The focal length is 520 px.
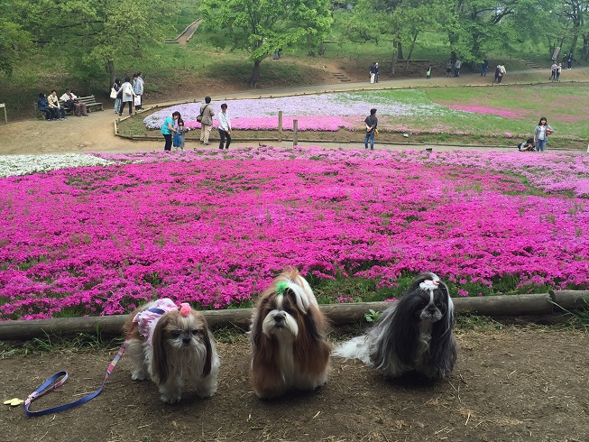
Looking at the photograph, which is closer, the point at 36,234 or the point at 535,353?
the point at 535,353

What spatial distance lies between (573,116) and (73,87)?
114 ft

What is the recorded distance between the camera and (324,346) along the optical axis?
5.14 m

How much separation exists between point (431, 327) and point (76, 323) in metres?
4.47

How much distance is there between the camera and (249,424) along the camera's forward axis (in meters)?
4.92

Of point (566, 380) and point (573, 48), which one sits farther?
point (573, 48)

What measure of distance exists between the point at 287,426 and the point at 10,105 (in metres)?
33.5

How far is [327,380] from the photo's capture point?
221 inches

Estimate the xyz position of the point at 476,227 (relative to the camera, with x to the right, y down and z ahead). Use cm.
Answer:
(361, 13, 1025)

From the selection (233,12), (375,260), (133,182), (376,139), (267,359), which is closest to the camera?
(267,359)

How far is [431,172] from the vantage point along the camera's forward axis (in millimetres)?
15898

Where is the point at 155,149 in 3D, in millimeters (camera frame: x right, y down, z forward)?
(-6156, -3178, 22922)

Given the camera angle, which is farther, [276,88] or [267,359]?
[276,88]

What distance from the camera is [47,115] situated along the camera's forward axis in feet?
96.6

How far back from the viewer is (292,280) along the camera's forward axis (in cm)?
506

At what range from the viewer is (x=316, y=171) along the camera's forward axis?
1595 cm

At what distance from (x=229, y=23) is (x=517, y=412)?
138ft

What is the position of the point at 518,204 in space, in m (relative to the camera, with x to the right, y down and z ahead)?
(5.18, -0.39, 11.98)

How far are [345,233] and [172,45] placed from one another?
4548 centimetres

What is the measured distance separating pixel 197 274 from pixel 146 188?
255 inches

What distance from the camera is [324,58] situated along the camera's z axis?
53.6 m

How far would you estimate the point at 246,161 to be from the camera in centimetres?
1772

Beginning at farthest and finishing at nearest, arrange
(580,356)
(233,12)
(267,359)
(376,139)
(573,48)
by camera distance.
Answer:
(573,48)
(233,12)
(376,139)
(580,356)
(267,359)
